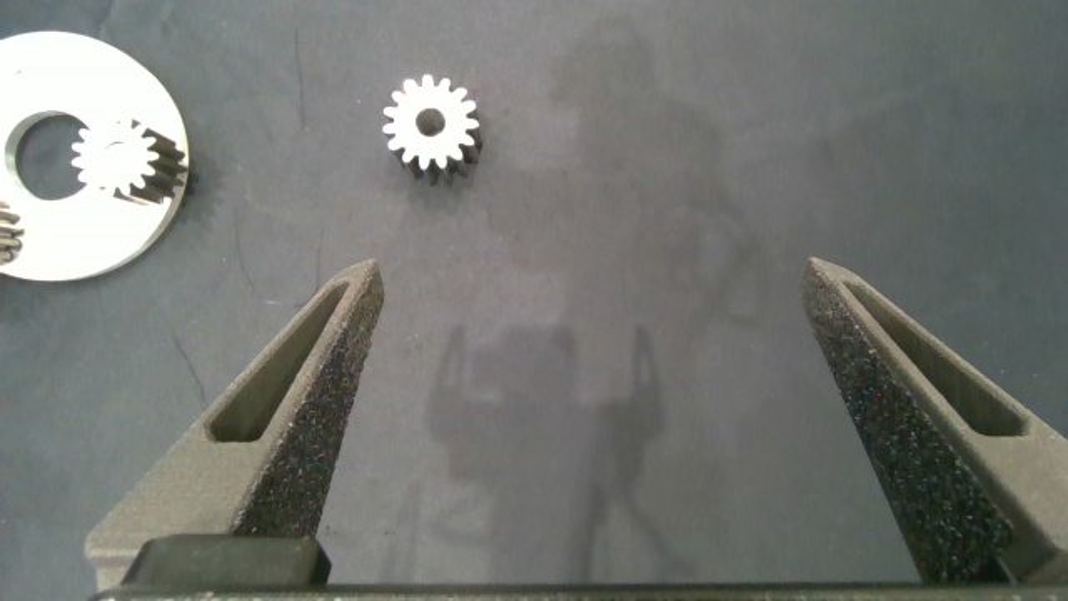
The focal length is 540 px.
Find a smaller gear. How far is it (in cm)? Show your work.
Location: (431, 132)
Edge pixels: (389, 138), (478, 121)
Size in the image = √((478 - 389)² + (138 - 121)²) = 91 px
Actual size ≈ 4.7 cm
Depth = focal length · actual size / size in the image = 540 · 4.7 / 91 = 27.9 cm
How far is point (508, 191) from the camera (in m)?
0.312
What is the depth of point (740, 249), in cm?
31.5
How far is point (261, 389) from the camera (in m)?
0.089
